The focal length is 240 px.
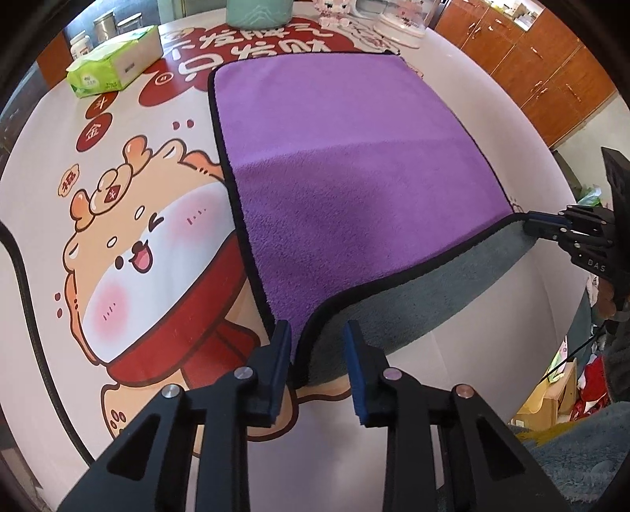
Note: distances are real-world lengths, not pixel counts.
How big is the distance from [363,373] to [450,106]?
36.6 cm

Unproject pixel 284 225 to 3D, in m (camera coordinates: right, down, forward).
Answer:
(-0.019, -0.028, 0.157)

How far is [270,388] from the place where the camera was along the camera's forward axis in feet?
0.232

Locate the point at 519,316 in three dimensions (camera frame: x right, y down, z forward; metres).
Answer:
(0.215, 0.051, 0.181)

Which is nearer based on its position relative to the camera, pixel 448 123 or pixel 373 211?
pixel 373 211

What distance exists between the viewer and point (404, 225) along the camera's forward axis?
6.81 inches

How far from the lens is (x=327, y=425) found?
134 millimetres

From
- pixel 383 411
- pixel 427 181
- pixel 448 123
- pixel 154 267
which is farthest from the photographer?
pixel 448 123

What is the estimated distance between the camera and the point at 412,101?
0.223 metres

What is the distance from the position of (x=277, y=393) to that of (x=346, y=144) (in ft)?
0.615

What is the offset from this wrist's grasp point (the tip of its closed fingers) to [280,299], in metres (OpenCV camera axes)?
(-0.019, -0.015, 0.015)

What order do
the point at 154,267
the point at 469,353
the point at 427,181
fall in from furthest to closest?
the point at 427,181, the point at 469,353, the point at 154,267

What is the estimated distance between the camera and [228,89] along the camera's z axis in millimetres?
183

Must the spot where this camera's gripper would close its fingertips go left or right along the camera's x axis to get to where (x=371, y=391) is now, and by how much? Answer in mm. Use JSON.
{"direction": "right", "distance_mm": 19}

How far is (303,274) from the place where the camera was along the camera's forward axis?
151mm

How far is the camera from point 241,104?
0.180 metres

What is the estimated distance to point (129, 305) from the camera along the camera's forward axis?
13.1 cm

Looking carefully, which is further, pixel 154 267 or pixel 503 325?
pixel 503 325

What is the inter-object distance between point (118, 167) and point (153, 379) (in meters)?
0.181

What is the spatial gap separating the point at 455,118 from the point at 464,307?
248 mm

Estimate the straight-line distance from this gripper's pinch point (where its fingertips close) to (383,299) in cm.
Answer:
4.7

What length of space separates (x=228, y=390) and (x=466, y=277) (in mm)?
173

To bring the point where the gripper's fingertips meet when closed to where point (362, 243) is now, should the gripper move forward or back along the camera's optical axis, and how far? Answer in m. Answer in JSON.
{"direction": "forward", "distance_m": 0.032}

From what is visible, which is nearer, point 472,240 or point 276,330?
point 276,330

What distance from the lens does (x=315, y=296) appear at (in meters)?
0.149

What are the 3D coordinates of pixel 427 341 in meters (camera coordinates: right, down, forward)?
(0.084, 0.055, 0.158)

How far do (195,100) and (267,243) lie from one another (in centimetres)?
18.1
